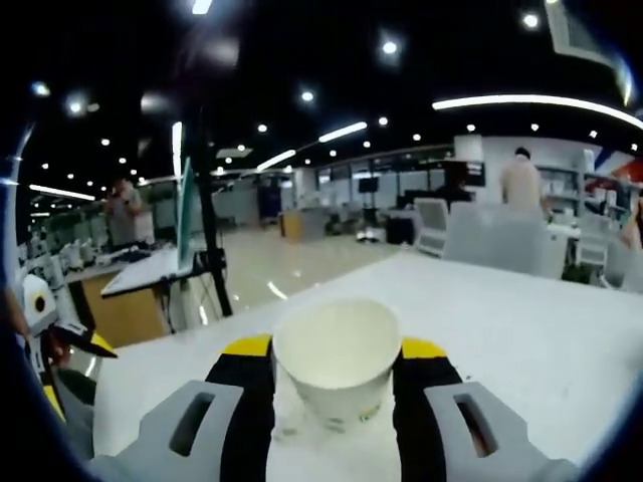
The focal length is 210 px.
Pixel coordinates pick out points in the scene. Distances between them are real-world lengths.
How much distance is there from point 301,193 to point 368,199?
1.768 meters

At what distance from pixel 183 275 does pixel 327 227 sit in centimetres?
539.9

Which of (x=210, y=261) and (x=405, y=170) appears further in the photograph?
(x=405, y=170)

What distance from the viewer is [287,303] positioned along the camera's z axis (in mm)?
568

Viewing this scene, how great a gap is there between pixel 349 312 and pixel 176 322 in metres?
2.059

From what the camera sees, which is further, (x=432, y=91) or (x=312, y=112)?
(x=312, y=112)

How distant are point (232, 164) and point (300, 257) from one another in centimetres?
369.3

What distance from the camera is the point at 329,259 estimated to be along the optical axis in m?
3.777

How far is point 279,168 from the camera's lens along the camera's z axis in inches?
213.62

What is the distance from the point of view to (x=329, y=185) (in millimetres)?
5478

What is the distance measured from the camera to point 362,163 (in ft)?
17.232

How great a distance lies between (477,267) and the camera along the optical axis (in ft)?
2.354

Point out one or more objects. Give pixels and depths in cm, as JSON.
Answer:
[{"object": "tapered white paper cup", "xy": [337, 362], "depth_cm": 9.0}]

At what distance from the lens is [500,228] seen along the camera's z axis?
67.1cm

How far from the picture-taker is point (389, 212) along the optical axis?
15.640 ft

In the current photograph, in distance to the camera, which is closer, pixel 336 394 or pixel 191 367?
pixel 336 394

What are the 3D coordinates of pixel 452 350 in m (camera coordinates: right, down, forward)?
(0.226, 0.199, 0.316)

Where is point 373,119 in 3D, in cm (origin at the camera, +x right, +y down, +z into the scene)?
(89.4, -268.3, 397.5)
